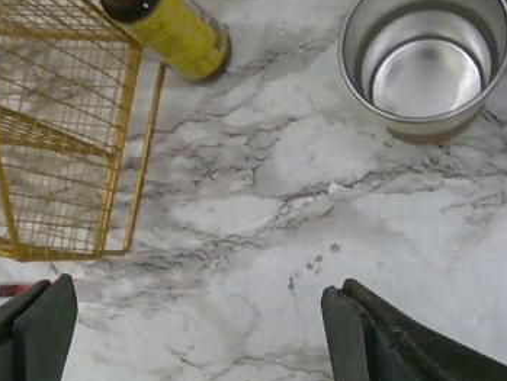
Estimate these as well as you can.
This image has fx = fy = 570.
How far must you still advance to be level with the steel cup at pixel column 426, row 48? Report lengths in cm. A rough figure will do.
22 cm.
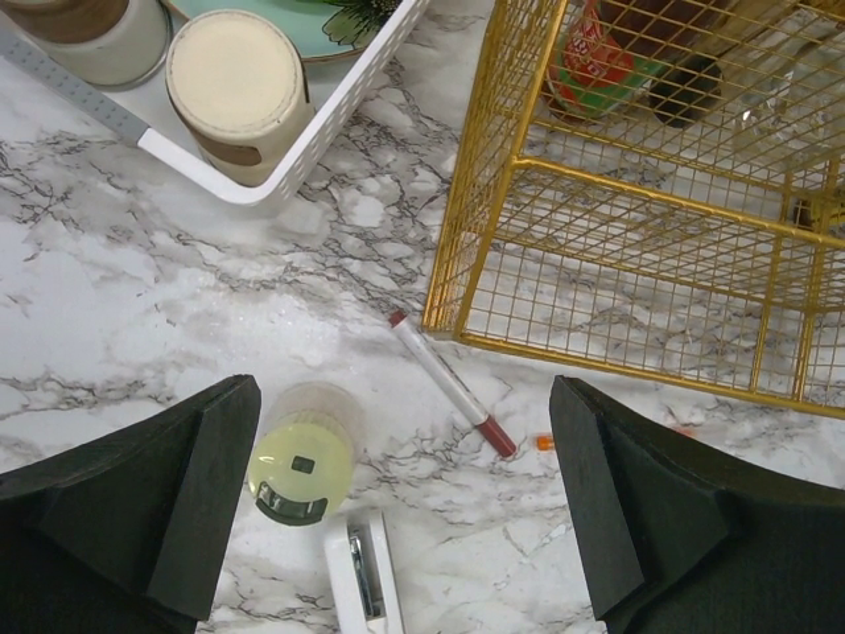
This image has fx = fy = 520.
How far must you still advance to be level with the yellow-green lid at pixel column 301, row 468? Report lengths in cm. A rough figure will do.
2 cm.
